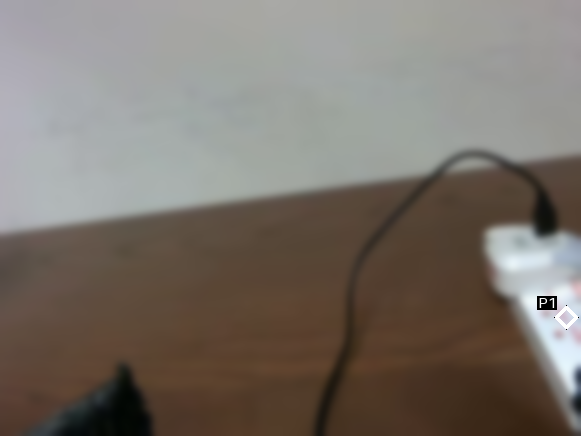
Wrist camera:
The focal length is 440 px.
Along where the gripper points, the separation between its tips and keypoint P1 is 183 millimeters.
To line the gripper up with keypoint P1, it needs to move 152 millimeters to the right.
